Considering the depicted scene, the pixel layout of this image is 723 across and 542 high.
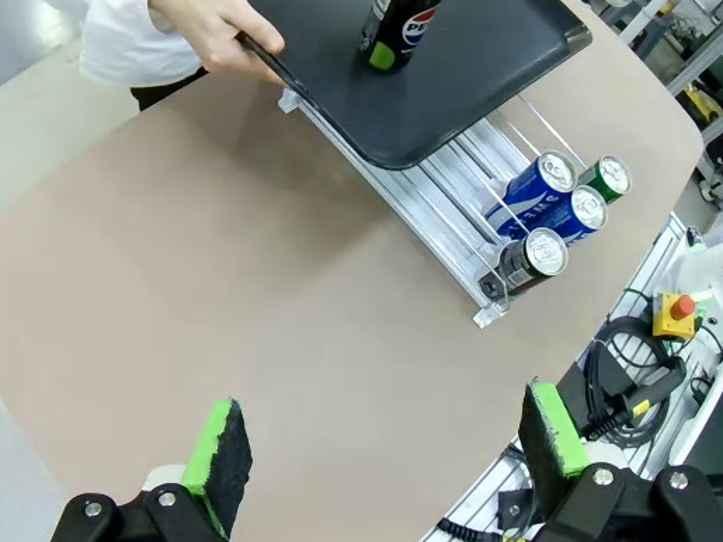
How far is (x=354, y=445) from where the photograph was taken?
52.2 cm

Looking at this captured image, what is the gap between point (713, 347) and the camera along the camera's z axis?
34.08 inches

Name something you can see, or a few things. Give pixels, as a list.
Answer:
- tray (430, 47)

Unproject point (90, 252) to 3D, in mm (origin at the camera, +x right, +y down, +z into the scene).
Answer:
(-300, -20, 510)

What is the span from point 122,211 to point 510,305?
477mm

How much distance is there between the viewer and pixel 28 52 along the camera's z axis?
1.476 m

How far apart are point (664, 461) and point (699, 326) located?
0.862 ft

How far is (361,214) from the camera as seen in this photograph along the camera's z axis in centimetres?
60.5

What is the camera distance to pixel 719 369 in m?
0.841

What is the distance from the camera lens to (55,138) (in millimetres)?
1415

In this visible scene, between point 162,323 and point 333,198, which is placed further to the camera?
point 333,198

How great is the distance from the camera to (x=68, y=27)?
5.080ft

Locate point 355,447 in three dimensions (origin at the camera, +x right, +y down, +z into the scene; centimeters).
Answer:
(-0.5, 18.8, 52.2)

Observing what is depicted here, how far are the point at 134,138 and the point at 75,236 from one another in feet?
0.463

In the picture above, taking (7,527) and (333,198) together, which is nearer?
(333,198)

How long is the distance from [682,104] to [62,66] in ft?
9.176

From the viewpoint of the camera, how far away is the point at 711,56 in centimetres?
170.4

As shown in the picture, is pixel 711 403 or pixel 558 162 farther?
pixel 711 403
